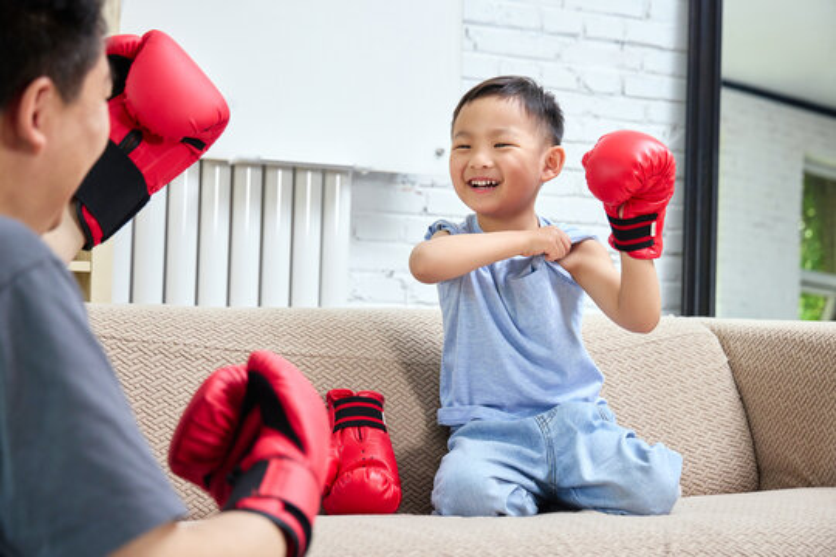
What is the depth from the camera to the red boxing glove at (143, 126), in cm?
113.2
